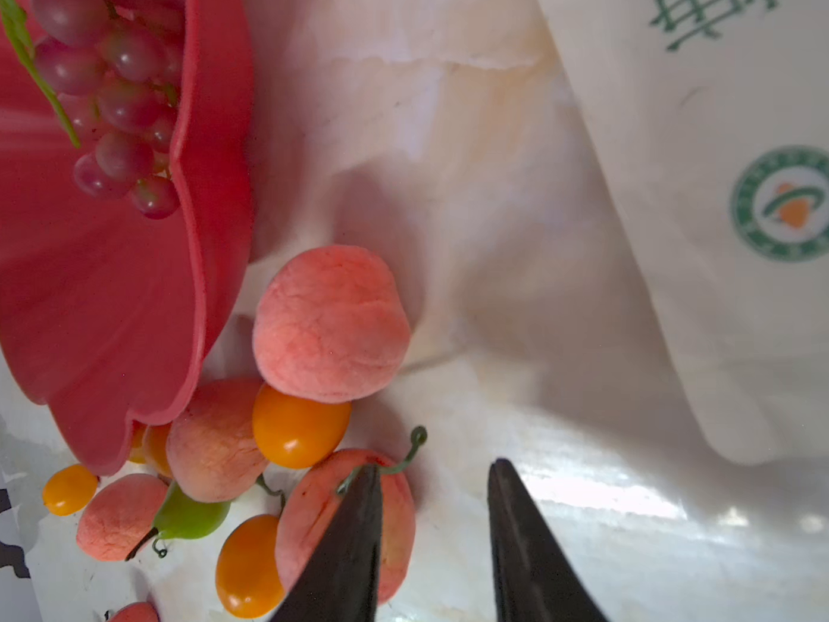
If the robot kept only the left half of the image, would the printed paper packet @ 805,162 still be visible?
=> No
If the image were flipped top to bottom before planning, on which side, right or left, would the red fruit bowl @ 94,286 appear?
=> Left
